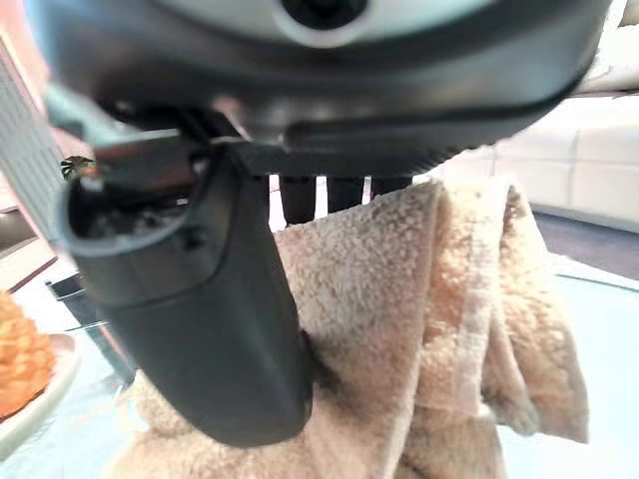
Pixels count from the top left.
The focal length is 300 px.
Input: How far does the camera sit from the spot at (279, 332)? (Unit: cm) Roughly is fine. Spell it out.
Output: eight centimetres
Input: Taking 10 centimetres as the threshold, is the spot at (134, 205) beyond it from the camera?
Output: no
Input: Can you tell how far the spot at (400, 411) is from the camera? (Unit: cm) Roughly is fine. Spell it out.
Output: eight centimetres
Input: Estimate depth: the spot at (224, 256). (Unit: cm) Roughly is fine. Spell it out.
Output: six centimetres
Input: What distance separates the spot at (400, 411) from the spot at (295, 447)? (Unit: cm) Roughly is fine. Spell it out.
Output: four centimetres
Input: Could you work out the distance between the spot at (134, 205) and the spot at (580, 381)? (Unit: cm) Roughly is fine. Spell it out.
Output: thirteen centimetres
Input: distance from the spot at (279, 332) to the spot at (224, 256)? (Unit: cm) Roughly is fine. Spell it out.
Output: three centimetres
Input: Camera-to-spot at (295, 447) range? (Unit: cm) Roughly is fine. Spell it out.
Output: ten centimetres
